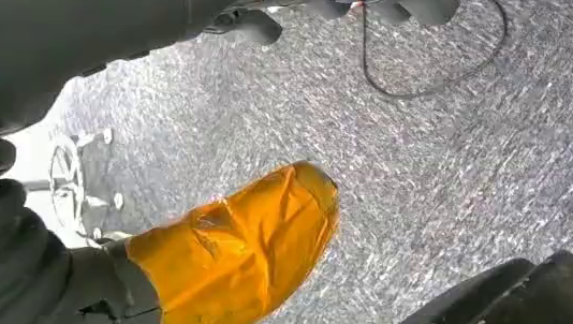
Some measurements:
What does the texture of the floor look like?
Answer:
It has a speckled, flecked texture in mixed light and dark grey.
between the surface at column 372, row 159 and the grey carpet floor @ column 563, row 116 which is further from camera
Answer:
The surface at column 372, row 159, I'd say.
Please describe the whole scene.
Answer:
The view looks down on a speckled grey floor, with dark robotic parts around the edges and a thin black cable looping near the top. A wrinkled, shiny orange covering with a rounded tip reaches in from the lower left. At the left edge there is a pale, wheeled base that looks like that of an office chair.
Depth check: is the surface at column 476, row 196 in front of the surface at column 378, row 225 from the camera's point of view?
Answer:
Yes
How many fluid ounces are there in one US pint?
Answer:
There are 16 US fluid ounces in one US pint.
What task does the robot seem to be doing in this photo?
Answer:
The exact task isn't clear, but its arm or gripper seems to be reaching out over the floor.
